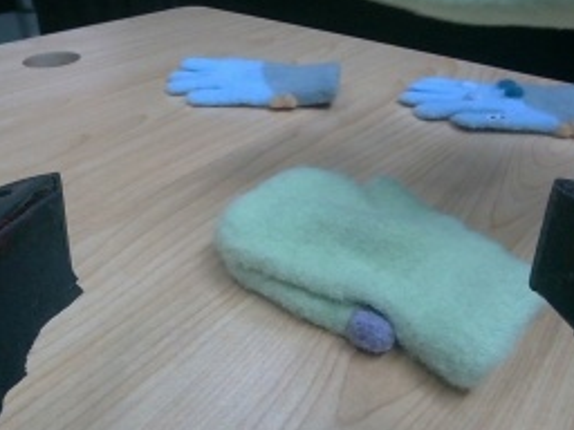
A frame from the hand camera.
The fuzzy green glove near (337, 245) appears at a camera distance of 17.7 cm.
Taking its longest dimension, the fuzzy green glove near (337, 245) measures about 10.6 cm.
